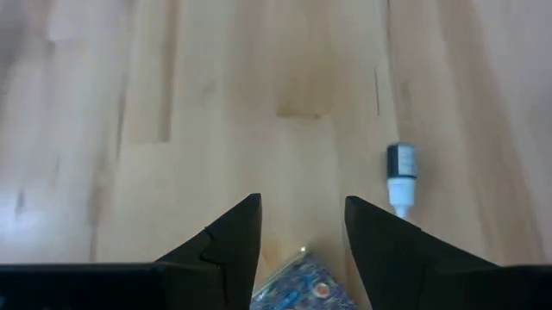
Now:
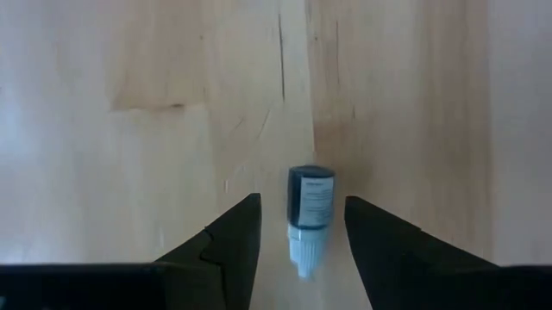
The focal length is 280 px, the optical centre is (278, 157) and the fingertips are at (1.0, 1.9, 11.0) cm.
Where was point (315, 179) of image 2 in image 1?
[406, 146]
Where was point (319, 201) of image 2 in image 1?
[410, 159]
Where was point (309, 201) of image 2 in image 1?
[404, 159]
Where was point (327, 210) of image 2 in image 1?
[415, 166]
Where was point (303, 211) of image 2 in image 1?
[400, 165]
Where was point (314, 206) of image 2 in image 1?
[407, 162]
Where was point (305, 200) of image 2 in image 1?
[401, 158]
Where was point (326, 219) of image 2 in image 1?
[415, 171]
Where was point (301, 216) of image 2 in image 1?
[399, 168]
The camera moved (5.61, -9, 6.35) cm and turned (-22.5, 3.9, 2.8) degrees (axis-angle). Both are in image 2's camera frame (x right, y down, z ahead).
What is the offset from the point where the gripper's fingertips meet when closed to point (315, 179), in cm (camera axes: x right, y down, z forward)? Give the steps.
Same point in image 1: (406, 146)
Lens distortion: small
With the camera's turn undone = (406, 146) rotated by (22.5, -3.9, -2.8) degrees = (392, 23)
Disparity in y = 23 − 179 = -156 px
Pixels from centre = 23 − 157 = -134 px
Depth = (focal length × move down − pixels from centre × move ahead) / disparity = (280 × (-9) − (-134) × 6.35) / (-156) = (-2520 − (-850.9)) / (-156) = -1669.1 / (-156) = 10.7 cm
Right of the camera = (x − centre x) × depth / focal length = (315 − 278) × 10.7 / 280 = 1.4 cm
Down from the camera = (y − centre y) × depth / focal length = (179 − 157) × 10.7 / 280 = 0.8 cm
From the fingertips = (right, down, depth) − fingertips = (1.4, 0.8, 10.7) − (1.0, 1.9, 11.0) = (0.4, -1.1, -0.3) cm
Between the fingers? maybe
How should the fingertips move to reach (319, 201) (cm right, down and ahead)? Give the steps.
Same point in image 1: (410, 159)
Lens distortion: small
With the camera's turn undone = (410, 159) rotated by (22.5, -3.9, -2.8) degrees = (394, 38)
Disparity in y = 38 − 201 = -163 px
Pixels from centre = 38 − 157 = -119 px
Depth = (focal length × move down − pixels from centre × move ahead) / disparity = (280 × (-9) − (-119) × 6.35) / (-163) = (-2520 − (-755.65)) / (-163) = -1764.35 / (-163) = 10.8 cm
Right of the camera = (x − centre x) × depth / focal length = (319 − 278) × 10.8 / 280 = 1.6 cm
Down from the camera = (y − centre y) × depth / focal length = (201 − 157) × 10.8 / 280 = 1.7 cm
From the fingertips = (right, down, depth) − fingertips = (1.6, 1.7, 10.8) − (1.0, 1.9, 11.0) = (0.6, -0.2, -0.2) cm
Between the fingers? yes
